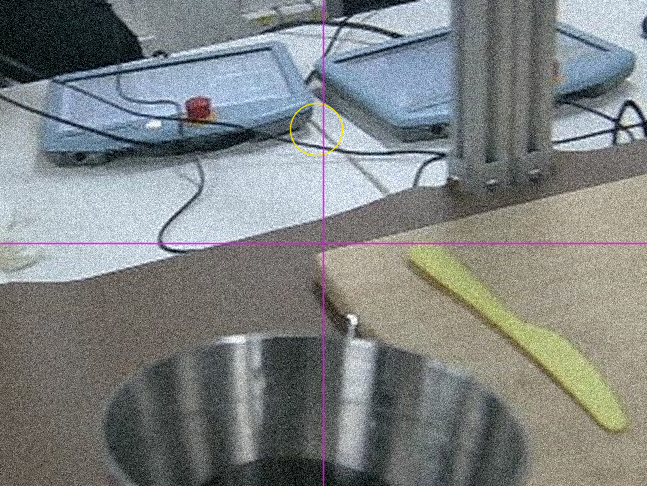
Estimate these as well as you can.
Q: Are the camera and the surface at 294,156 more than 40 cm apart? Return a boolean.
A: True
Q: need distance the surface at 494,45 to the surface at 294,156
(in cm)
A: 34.9 cm.
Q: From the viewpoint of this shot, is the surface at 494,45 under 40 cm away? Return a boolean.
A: False
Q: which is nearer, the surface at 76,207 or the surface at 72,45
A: The surface at 76,207.
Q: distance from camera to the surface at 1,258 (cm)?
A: 76.9 cm.
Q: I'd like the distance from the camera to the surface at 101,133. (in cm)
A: 97.4 cm.
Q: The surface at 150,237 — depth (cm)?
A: 83.4 cm.
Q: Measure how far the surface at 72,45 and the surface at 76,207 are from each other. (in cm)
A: 52.3 cm.
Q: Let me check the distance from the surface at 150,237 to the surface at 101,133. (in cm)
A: 19.5 cm.
